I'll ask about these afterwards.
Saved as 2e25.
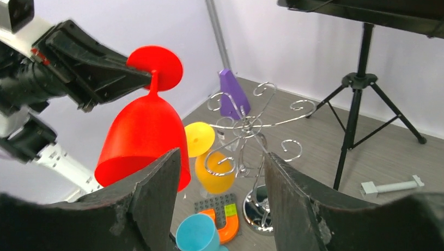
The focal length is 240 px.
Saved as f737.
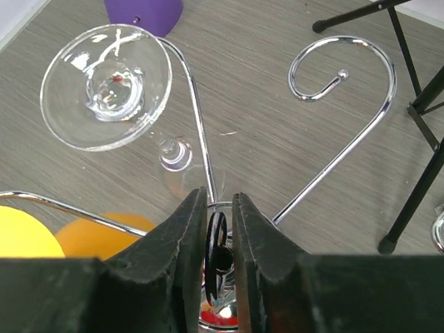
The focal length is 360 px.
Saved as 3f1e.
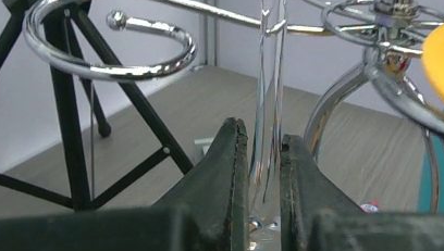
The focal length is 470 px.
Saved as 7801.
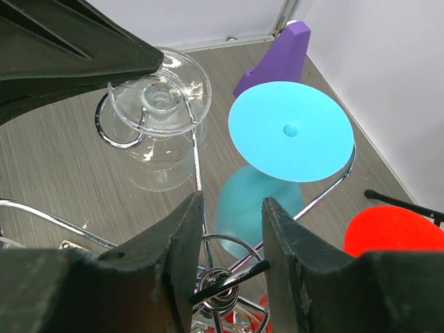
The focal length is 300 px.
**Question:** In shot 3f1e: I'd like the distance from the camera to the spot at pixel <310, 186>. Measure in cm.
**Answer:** 9.6

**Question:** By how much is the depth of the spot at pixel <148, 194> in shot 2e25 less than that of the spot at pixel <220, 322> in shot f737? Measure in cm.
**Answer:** 35.1

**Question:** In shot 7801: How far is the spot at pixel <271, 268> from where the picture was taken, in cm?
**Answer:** 11.1

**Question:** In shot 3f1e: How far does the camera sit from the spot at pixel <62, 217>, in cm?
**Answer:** 3.7

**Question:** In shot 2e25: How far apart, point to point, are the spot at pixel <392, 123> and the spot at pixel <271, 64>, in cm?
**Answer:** 49.9

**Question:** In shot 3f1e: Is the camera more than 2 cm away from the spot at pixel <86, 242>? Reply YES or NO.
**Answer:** YES

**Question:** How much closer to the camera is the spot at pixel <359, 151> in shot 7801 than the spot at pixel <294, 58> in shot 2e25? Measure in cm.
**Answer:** 25.2

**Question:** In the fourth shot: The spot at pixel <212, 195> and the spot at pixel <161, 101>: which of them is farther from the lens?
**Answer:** spot at pixel <212, 195>

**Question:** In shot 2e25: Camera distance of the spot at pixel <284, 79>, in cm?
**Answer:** 100.8

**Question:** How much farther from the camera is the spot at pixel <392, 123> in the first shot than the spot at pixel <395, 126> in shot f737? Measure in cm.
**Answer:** 23.2

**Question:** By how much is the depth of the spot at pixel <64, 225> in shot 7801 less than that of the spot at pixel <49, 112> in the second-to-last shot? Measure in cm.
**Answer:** 26.9

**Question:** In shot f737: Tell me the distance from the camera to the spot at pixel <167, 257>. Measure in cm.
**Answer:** 8.2

